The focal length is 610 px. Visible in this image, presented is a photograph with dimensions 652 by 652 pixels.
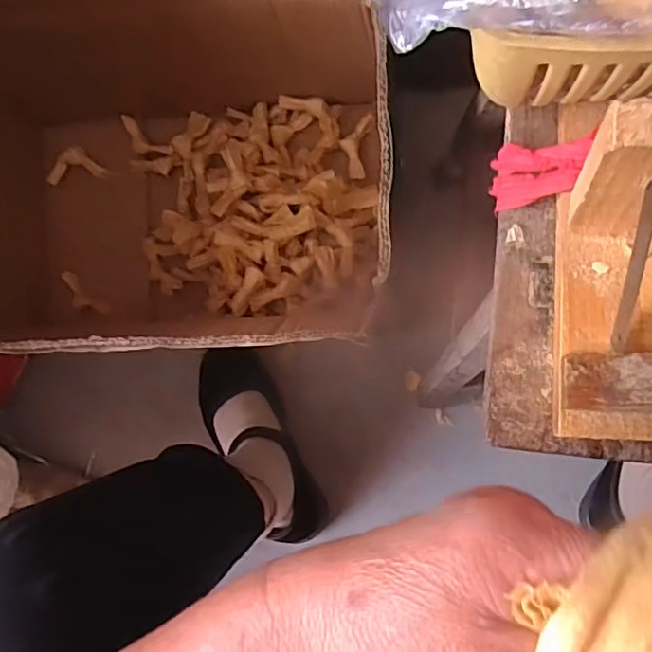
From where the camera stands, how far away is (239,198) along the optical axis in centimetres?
67.1

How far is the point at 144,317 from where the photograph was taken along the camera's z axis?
0.748 m

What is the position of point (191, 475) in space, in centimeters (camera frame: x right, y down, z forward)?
(-11.0, 12.7, 50.9)

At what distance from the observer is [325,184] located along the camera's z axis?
618 millimetres

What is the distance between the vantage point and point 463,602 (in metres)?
0.155

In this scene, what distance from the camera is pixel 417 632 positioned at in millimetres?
158

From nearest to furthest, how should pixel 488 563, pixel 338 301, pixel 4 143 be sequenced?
1. pixel 488 563
2. pixel 338 301
3. pixel 4 143

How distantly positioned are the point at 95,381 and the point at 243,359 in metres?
0.186

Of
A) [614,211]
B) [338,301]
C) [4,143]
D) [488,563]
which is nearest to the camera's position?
[488,563]

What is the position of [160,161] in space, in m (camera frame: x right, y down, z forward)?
(-0.188, -0.187, 0.745)

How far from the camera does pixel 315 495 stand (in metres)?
0.671

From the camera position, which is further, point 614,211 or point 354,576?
point 614,211

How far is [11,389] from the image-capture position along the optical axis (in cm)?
76.4

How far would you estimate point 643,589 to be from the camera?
0.141 metres

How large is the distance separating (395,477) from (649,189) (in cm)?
51.5

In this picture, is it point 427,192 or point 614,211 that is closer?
point 614,211

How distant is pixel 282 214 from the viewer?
0.653 m

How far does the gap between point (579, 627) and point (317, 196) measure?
0.538 metres

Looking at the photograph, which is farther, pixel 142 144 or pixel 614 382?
pixel 142 144

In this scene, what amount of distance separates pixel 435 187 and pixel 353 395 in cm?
26.1

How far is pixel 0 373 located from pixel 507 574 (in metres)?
0.726

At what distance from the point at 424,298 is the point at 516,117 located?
40.3cm

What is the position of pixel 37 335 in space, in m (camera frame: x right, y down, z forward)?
(-0.339, 0.015, 0.755)
